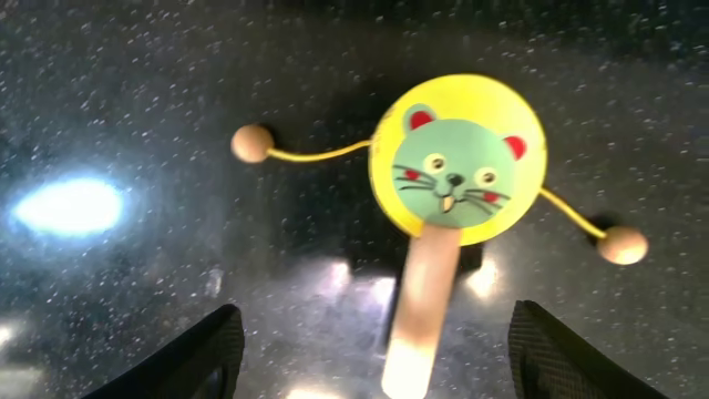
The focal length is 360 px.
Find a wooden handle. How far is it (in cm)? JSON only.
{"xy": [427, 323], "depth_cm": 11.0}
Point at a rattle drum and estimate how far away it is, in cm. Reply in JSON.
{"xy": [456, 166], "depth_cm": 10.1}
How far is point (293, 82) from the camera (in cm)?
11.2
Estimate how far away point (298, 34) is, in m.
0.108
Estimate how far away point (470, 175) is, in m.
0.101
